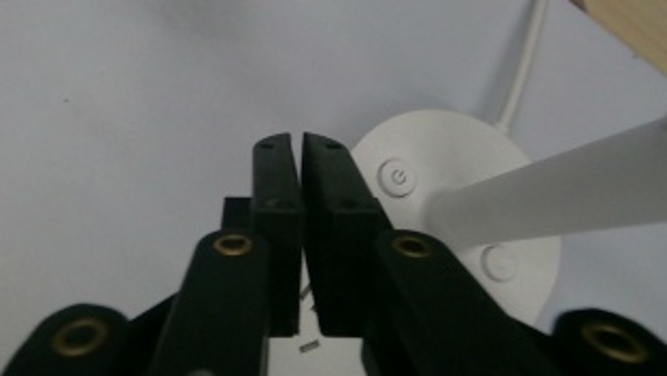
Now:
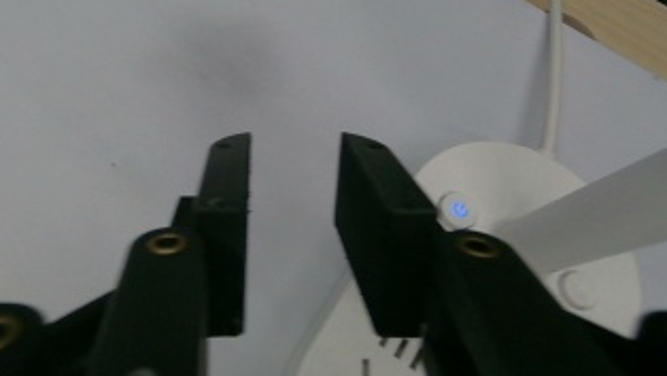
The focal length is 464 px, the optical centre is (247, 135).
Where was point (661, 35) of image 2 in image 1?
[652, 10]
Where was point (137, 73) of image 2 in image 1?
[97, 6]
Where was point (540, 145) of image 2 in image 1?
[497, 117]
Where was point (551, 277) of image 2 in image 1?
[475, 250]
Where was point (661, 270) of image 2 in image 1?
[590, 248]
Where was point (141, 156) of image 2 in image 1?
[94, 93]
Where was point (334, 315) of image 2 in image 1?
hidden
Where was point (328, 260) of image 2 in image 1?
hidden
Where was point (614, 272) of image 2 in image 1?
[538, 250]
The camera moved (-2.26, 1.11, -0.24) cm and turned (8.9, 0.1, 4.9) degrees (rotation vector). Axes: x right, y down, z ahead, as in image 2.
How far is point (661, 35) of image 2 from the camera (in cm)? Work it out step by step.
Match in image 1: (652, 10)
Lens distortion: small
Without the rotation = (652, 10) rotated by (-8.9, -0.1, -4.9) degrees = (628, 52)
Shift in x = 628 - 661 = -33 px
Pixels from centre = 628 - 247 = 381 px
Depth = (focal length * move right - pixels from centre * move ahead) / shift = (464 * (-2.26) - 381 * (-0.24)) / (-33) = (-1048.64 - (-91.44)) / (-33) = -957.2 / (-33) = 29.0 cm
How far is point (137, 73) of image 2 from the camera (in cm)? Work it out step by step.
Match in image 1: (97, 6)
Lens distortion: small
Without the rotation = (97, 6) rotated by (-8.9, -0.1, -4.9) degrees = (93, 94)
Shift in x = 93 - 137 = -44 px
Pixels from centre = 93 - 247 = -154 px
Depth = (focal length * move right - pixels from centre * move ahead) / shift = (464 * (-2.26) - (-154) * (-0.24)) / (-44) = (-1048.64 - 36.96) / (-44) = -1085.6 / (-44) = 24.7 cm
